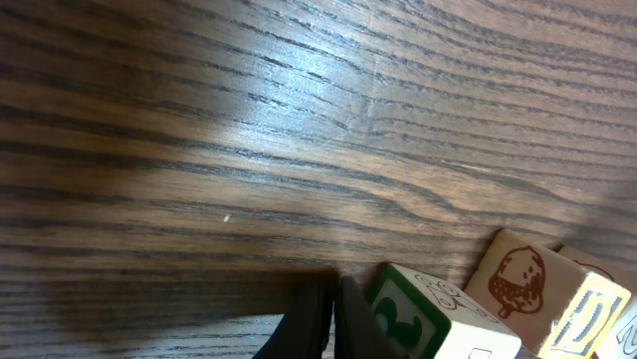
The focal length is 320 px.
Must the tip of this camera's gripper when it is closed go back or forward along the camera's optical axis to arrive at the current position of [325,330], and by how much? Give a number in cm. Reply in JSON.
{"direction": "back", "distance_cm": 3.0}

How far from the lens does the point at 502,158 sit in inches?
4.23

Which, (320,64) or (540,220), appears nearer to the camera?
(320,64)

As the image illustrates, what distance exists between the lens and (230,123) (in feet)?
0.24

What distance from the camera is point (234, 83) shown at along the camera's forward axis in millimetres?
72

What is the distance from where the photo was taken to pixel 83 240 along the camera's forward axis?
0.232 ft

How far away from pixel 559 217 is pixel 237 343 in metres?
0.13

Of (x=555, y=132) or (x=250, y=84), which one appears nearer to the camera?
(x=250, y=84)

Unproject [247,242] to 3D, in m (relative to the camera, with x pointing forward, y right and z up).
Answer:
(0.085, -0.019, -0.016)

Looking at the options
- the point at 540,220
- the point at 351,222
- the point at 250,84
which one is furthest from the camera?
the point at 540,220

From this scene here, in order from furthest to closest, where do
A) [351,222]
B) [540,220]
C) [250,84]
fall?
[540,220] > [351,222] > [250,84]

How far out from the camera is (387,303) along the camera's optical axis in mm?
95

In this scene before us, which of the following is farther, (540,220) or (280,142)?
(540,220)

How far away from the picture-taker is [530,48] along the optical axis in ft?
0.32

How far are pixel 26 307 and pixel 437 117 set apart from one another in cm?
11.2

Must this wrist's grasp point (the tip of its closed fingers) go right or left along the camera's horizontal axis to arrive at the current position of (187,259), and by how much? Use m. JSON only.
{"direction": "left", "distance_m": 0.032}

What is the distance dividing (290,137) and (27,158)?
2.10 inches

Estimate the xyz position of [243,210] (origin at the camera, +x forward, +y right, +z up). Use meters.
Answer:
(0.082, -0.019, -0.008)

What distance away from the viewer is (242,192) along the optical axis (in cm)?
8.0

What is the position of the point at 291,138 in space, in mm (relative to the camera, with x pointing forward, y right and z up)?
(80, -7, 10)

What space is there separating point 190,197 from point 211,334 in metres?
0.04

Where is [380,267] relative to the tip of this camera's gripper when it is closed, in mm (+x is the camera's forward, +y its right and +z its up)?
(8, 20, 6)

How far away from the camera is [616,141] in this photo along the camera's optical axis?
126mm

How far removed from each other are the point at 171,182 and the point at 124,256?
2.1 cm

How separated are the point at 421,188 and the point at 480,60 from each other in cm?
4.1

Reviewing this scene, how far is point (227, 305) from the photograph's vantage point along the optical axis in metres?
0.09

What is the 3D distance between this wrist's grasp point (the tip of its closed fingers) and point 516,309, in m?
0.07
